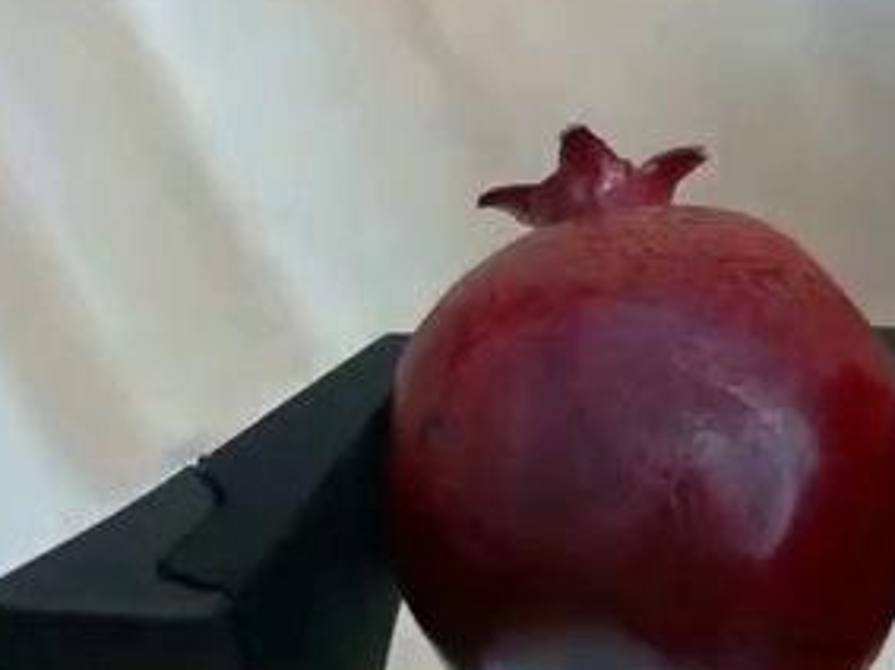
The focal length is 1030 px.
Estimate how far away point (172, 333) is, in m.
0.168
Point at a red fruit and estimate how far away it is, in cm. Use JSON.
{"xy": [653, 434], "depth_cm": 7.4}
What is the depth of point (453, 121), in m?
0.138
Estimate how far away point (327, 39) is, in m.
0.144
